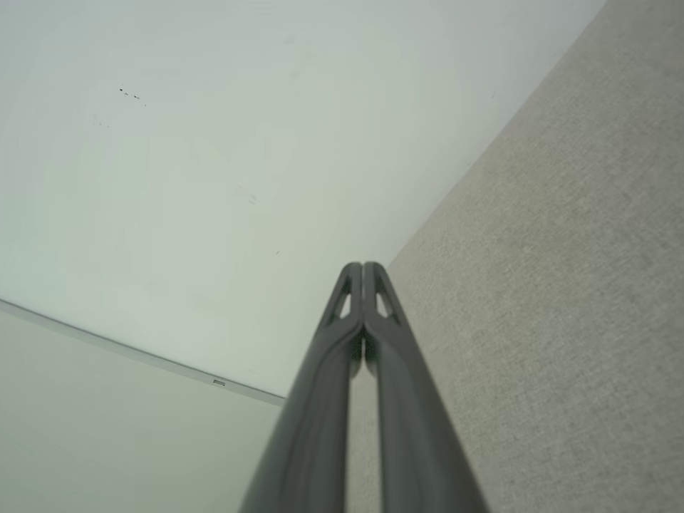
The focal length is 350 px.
Prompt: What distance is pixel <456, 372> from the camera at? Report lengths in centimetres. Roughly is fine.
Response: 27 cm

Prompt: Estimate depth: pixel <280, 358>. Report lengths in centimetres. Roughly is fine.
Response: 102 cm

Prompt: Compute the depth of pixel <181, 369> in camera coordinates. Report lengths in centimetres. Roughly is fine.
Response: 108 cm

Prompt: So how far away from us is pixel <319, 179> in this picture? Report lengths in centimetres. Roughly is fine.
Response: 66 cm

Prompt: How far off is pixel <372, 237> from whoever took this picture? Report lengths in centimetres. Roughly is fine.
Response: 72 cm

Prompt: please estimate depth for pixel <582, 374>
Report lengths in centimetres. Roughly is fine.
Response: 17 cm

Prompt: Where along the depth axis is pixel <574, 188>, counting from the camera? Report lengths in centimetres. Roughly is fine.
Response: 23 cm

